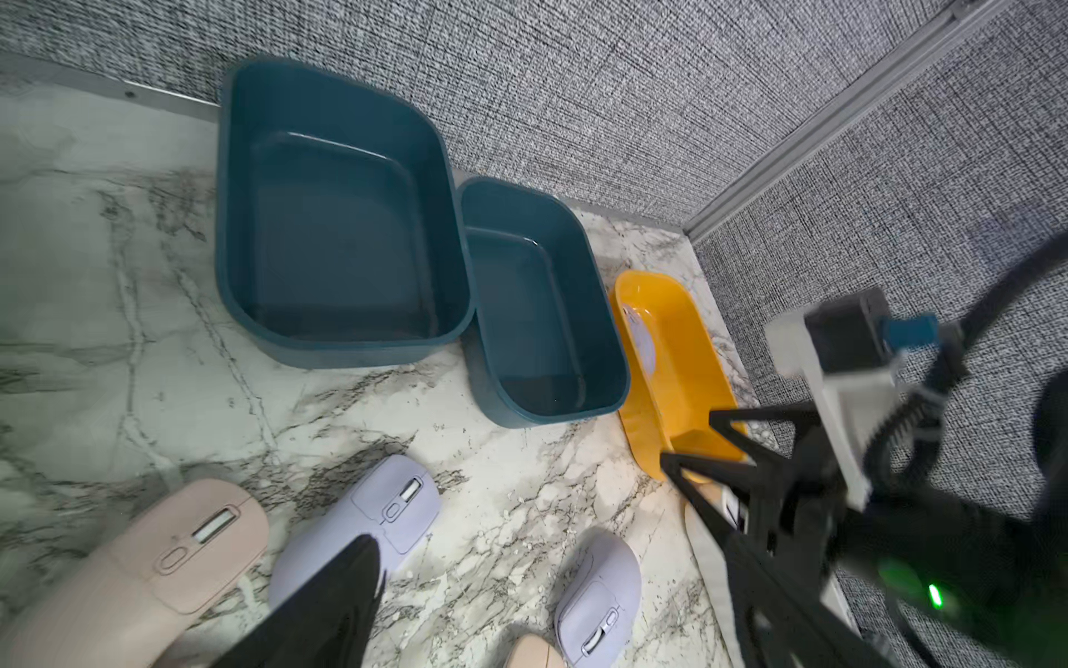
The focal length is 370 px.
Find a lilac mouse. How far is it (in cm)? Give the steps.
Pixel: (602, 594)
Edges: (566, 588), (634, 619)
Apparent size = sqrt((634 - 566)^2 + (619 - 588)^2) = 75 px
True size: about 6.0 cm
Distance from the camera = focal length * true size / apparent size = 370 * 6.0 / 75 = 29.6 cm
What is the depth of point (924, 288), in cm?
52.9
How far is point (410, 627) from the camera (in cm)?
25.2
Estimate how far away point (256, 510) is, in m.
0.22
